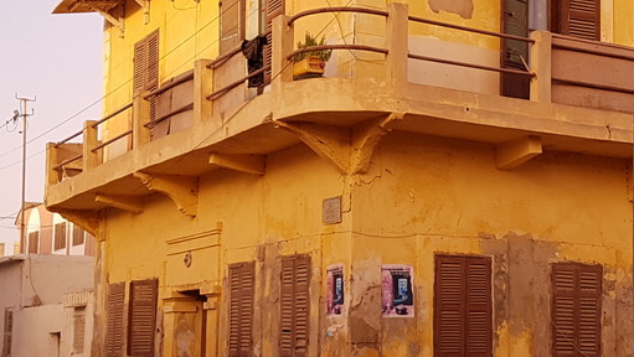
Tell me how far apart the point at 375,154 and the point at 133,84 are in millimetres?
8131

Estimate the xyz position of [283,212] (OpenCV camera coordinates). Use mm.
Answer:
(-412, 426, 14689)

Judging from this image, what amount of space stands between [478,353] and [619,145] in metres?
3.17

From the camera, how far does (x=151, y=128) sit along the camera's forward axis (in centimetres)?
1791

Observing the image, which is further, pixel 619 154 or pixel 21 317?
pixel 21 317

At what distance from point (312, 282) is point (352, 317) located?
896mm

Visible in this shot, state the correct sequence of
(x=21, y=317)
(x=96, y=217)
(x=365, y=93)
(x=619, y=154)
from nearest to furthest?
(x=365, y=93) → (x=619, y=154) → (x=96, y=217) → (x=21, y=317)

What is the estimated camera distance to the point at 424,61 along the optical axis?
13.8 meters

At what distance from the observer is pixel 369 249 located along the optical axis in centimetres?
1319

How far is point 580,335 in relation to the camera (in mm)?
14348

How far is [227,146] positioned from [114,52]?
7.30 meters

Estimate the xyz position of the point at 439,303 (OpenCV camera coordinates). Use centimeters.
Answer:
(144, 146, 1351)

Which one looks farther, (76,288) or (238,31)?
(76,288)

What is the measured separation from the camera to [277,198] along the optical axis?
14897mm

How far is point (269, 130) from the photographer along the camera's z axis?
13.8 metres

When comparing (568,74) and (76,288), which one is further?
(76,288)

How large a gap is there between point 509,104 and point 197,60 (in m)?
4.62

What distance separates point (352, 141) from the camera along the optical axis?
1316 cm

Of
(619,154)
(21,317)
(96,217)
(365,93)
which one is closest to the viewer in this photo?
(365,93)

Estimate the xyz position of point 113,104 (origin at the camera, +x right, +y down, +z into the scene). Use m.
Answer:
(-3.66, -1.34, 21.42)

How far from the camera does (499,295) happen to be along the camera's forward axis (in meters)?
13.9

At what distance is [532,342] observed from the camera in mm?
14021

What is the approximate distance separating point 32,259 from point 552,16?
1493 cm
